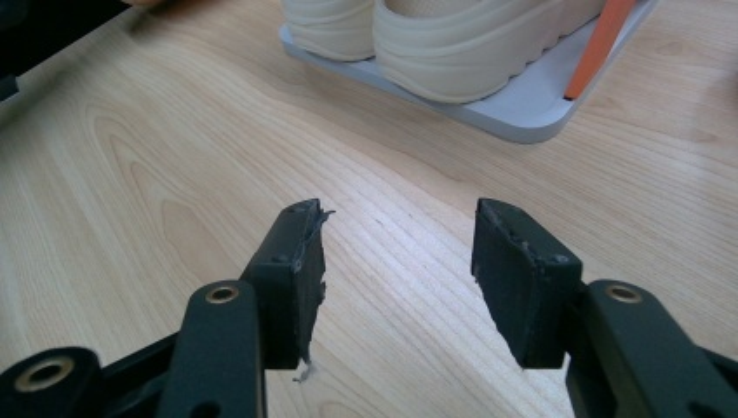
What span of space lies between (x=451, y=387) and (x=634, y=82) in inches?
8.01

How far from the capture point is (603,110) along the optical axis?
8.50 inches

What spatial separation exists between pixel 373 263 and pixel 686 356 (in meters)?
0.148

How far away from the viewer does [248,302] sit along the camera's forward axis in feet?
0.220

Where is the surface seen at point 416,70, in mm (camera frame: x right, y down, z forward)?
(27, -76, 209)

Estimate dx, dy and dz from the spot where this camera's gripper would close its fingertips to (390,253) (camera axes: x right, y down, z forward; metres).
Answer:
(0.003, 0.017, 0.084)

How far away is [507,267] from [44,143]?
40.5 centimetres

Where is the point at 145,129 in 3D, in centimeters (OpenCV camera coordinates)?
(-18.1, -6.4, 30.5)

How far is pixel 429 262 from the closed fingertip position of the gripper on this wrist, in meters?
0.082

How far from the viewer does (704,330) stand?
0.148m

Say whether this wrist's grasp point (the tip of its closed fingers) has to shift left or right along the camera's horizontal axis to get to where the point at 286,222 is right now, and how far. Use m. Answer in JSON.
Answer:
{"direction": "left", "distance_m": 0.028}

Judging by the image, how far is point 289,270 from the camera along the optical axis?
0.235 ft

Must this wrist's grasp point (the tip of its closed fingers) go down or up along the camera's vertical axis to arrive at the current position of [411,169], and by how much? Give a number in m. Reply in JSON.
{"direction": "up", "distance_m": 0.029}

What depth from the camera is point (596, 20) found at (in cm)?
24.4

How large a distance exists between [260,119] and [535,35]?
0.189 metres

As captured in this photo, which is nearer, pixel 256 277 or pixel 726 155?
pixel 256 277

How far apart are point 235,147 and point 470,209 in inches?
6.67

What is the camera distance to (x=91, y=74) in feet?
1.241

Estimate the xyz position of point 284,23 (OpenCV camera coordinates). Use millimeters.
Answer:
(-78, -172, 350)

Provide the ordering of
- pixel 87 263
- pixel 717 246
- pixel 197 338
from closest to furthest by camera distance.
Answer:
pixel 197 338 < pixel 717 246 < pixel 87 263

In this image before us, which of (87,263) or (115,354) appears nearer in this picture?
(115,354)

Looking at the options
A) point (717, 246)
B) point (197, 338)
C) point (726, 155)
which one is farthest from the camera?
point (726, 155)

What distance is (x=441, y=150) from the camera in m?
0.226

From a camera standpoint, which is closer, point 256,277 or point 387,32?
point 256,277

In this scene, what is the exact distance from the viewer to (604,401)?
0.061 meters

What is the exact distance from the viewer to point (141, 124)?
31.0cm

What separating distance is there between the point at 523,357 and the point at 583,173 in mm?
152
